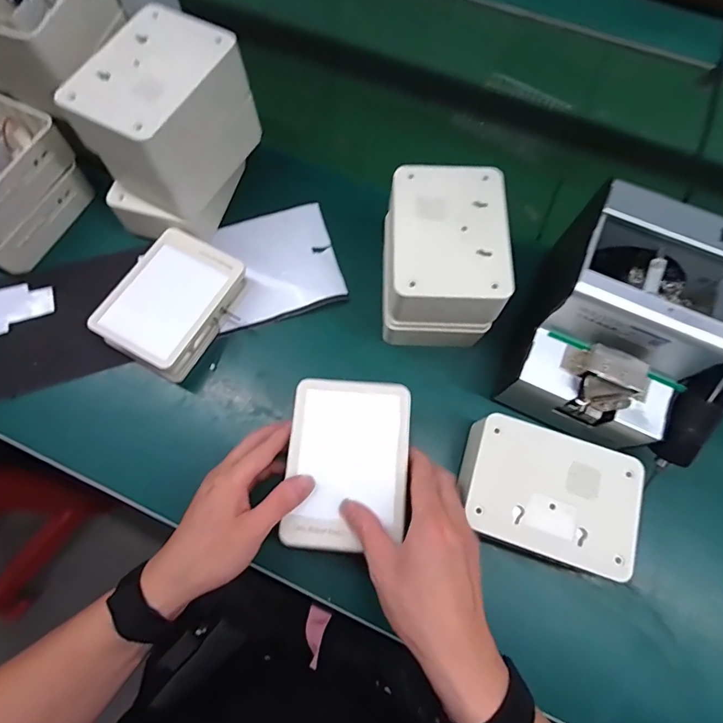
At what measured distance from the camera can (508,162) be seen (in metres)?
0.585

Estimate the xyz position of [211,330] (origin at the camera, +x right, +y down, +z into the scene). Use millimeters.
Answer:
(-160, -34, 457)

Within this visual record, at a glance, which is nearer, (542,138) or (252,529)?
(252,529)

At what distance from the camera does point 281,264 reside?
492mm

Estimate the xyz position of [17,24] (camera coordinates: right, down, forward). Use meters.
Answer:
(-0.302, -0.297, 0.363)

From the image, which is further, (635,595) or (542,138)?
(542,138)

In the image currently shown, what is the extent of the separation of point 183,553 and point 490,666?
0.722 ft

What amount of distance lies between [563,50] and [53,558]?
1370 millimetres

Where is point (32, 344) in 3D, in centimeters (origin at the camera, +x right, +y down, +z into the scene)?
(-35.1, -1.9, 45.4)

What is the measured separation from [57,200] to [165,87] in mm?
218

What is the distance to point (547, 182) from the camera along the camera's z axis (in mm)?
570

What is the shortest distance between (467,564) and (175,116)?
0.421 metres

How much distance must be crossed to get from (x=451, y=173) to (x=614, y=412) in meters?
0.259

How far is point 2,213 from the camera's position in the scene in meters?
0.425

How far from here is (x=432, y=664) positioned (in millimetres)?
283

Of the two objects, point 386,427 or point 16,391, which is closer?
point 386,427

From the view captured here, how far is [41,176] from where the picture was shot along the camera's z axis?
0.445 m

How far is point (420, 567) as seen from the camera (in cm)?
30.8

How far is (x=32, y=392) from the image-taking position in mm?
437

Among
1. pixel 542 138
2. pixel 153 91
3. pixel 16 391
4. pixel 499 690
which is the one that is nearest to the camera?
pixel 499 690

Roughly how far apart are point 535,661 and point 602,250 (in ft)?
1.175

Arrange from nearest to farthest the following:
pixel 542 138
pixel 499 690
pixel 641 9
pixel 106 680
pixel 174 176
pixel 499 690
pixel 106 680
pixel 174 176
pixel 542 138
pixel 641 9

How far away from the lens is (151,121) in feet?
1.140
